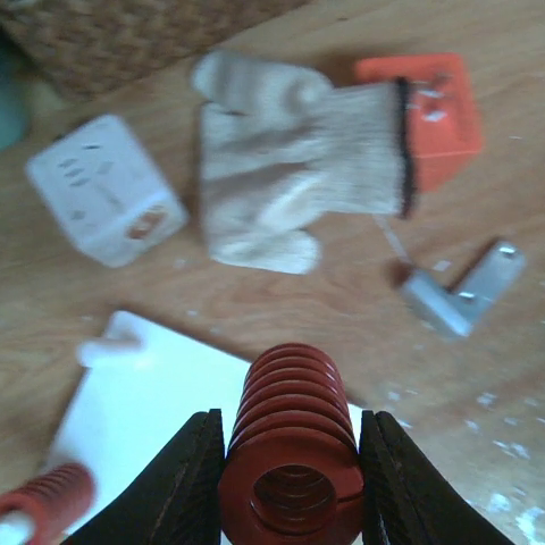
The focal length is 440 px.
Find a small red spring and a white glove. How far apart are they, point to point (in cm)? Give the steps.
Small red spring: pixel (38, 511), depth ≈ 19.1 cm
White glove: pixel (287, 182), depth ≈ 23.5 cm
Offset across the image ≈ 18.7 cm
Depth offset = 23.5 - 19.1 = 4.4 cm
Straight-line distance = √(offset across the image² + depth offset²) = √(18.7² + 4.4²) = 19.2 cm
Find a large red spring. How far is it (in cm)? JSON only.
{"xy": [291, 437], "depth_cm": 8.3}
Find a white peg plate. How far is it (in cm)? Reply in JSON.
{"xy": [151, 392], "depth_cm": 24.9}
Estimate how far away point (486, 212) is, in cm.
28.7
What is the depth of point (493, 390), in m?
0.27
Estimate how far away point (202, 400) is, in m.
0.25
